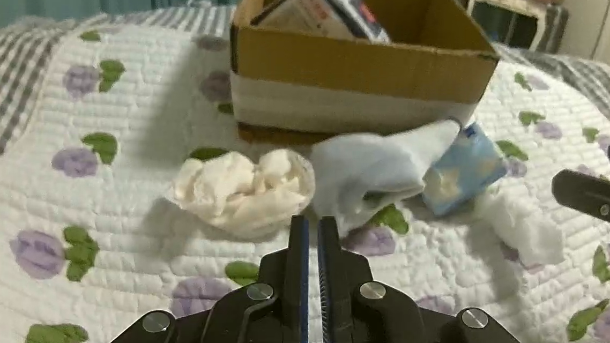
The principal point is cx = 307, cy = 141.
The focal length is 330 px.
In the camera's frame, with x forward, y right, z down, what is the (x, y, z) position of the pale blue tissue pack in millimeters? (239, 125, 25)
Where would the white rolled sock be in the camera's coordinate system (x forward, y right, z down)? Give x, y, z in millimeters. (195, 157, 61)
